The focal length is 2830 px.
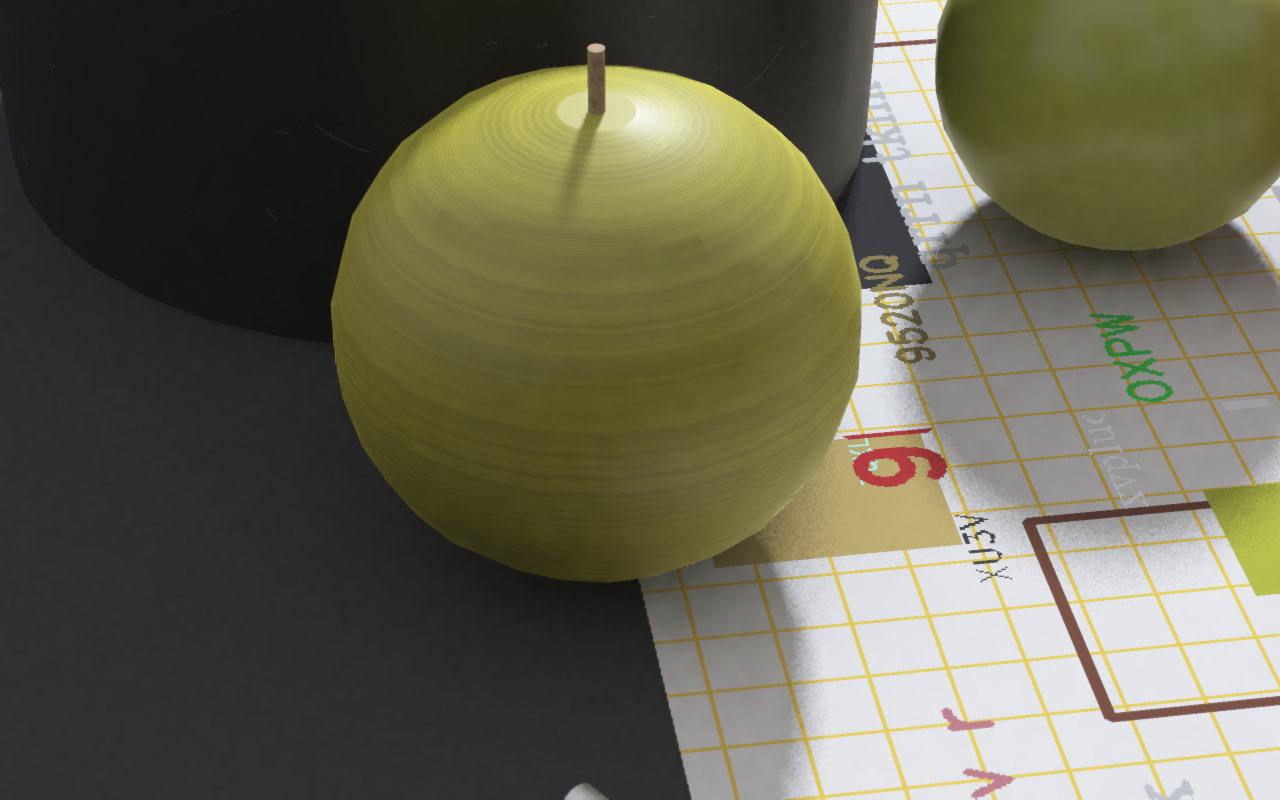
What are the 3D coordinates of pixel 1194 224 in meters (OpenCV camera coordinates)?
(0.096, -0.030, 0.488)

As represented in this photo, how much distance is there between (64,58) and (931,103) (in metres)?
0.171

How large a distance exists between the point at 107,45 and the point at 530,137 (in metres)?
0.100

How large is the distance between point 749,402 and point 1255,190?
0.135 meters

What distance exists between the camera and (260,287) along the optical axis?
0.482 meters

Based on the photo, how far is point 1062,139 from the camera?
1.562ft

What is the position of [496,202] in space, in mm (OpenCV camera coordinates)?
(-20, -28, 394)

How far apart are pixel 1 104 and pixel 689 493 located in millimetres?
213

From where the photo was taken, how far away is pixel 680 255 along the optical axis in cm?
39.0

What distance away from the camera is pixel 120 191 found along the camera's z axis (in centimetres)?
48.6

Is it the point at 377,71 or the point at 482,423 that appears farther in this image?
the point at 377,71

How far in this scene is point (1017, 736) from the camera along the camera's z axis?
407mm

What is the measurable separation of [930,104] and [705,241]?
0.170 metres

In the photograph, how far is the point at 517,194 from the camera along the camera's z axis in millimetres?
394

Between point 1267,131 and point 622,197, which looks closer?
point 622,197

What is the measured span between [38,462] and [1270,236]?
22.3 cm

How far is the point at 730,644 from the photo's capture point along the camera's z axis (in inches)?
16.66

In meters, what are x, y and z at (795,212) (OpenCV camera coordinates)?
(0.022, -0.027, 0.405)

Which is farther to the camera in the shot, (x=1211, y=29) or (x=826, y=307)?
(x=1211, y=29)

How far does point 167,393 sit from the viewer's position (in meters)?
0.474

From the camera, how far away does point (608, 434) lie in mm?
391
